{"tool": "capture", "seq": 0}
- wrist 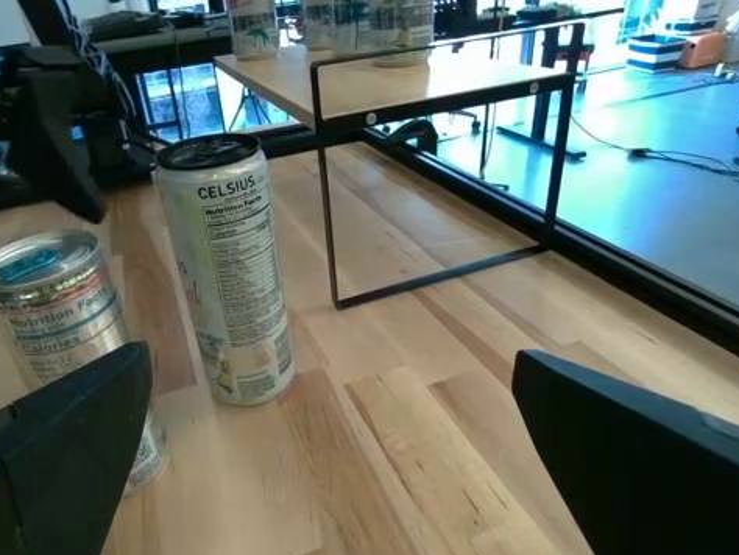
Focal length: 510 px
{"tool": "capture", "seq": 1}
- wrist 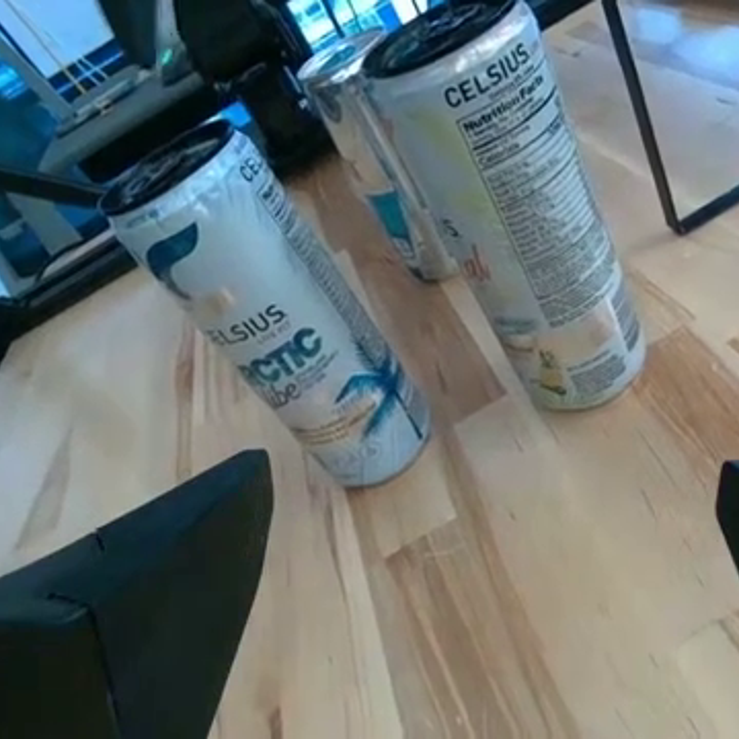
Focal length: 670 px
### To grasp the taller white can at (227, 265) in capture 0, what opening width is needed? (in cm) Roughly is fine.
5 cm

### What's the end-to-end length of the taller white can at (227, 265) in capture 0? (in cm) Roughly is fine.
16 cm

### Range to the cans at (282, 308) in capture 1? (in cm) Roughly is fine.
24 cm

